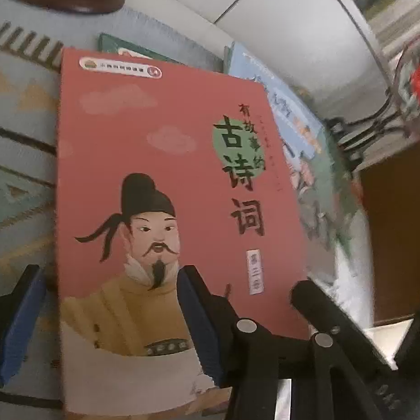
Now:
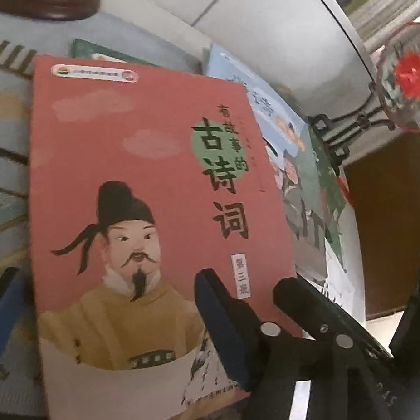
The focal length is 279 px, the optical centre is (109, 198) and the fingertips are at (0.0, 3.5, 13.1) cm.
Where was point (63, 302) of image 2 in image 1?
[85, 288]
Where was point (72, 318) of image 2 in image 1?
[93, 304]
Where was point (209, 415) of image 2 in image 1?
[216, 406]
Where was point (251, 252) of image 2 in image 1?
[266, 249]
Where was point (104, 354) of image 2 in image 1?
[122, 340]
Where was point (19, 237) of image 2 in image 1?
[45, 224]
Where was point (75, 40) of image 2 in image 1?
[101, 34]
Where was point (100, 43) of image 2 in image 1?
[125, 38]
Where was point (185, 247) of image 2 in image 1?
[203, 241]
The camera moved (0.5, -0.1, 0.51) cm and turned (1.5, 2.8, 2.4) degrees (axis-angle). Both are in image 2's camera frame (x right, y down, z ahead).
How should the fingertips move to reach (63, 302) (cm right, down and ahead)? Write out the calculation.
Same point in image 1: (85, 288)
Lens distortion: too large to triangulate
Estimated depth ~ 11.6 cm
Right of the camera ~ -2.0 cm
Down from the camera ~ 4.6 cm
Offset = (right, down, depth) - fingertips = (-2.0, 4.6, 11.6) - (0.0, 3.5, 13.1) = (-2.0, 1.1, -1.5) cm
Would the fingertips close on that exact spot? yes
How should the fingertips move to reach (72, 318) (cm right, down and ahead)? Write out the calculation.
Same point in image 1: (93, 304)
Lens distortion: too large to triangulate
Estimated depth ~ 11.5 cm
Right of the camera ~ -1.6 cm
Down from the camera ~ 5.3 cm
Offset = (right, down, depth) - fingertips = (-1.6, 5.3, 11.5) - (0.0, 3.5, 13.1) = (-1.6, 1.8, -1.6) cm
Would the fingertips close on that exact spot? maybe
